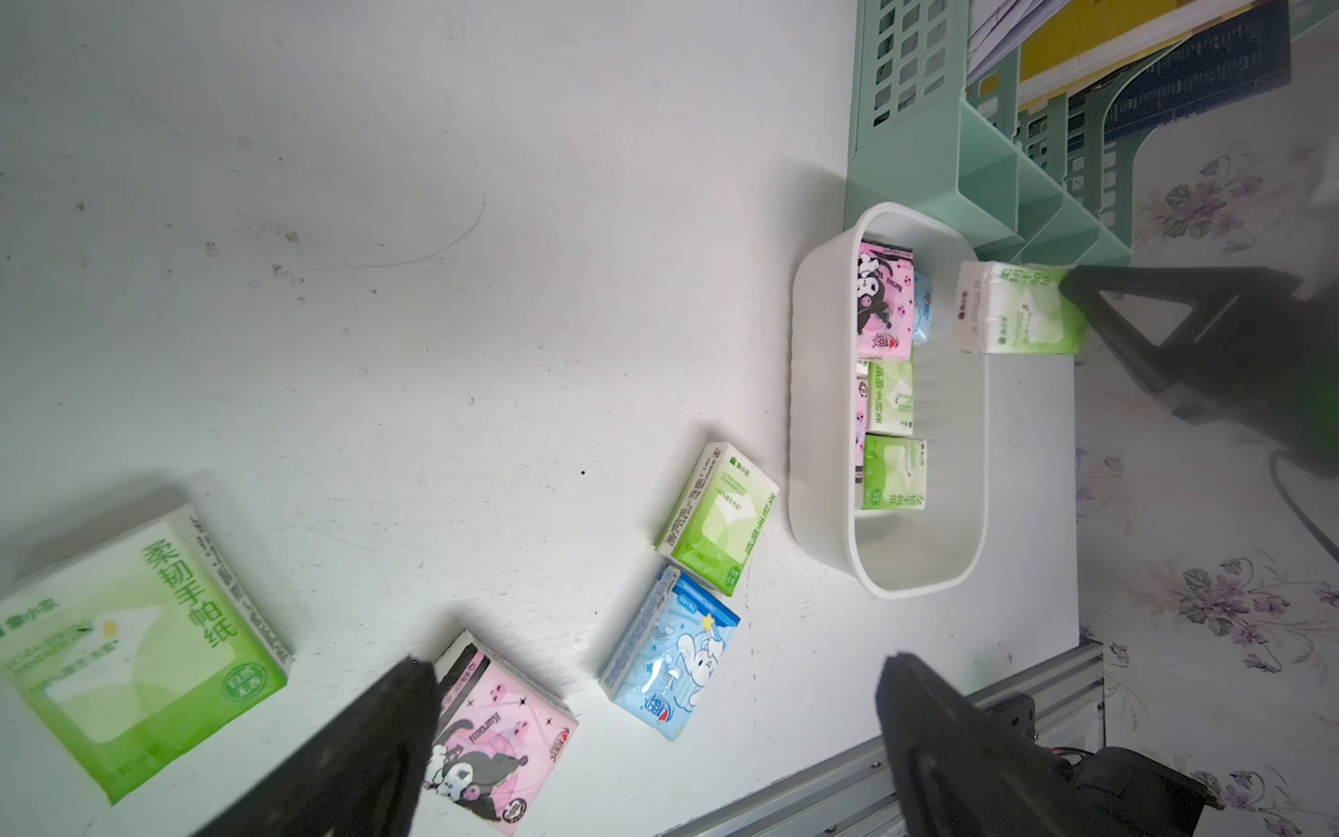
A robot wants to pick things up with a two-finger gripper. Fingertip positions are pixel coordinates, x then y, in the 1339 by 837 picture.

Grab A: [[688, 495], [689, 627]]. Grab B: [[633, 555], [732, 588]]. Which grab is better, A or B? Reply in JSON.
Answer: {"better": "B", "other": "too_narrow"}

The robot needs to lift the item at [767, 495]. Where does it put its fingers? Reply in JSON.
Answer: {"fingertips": [[638, 551], [736, 603]]}

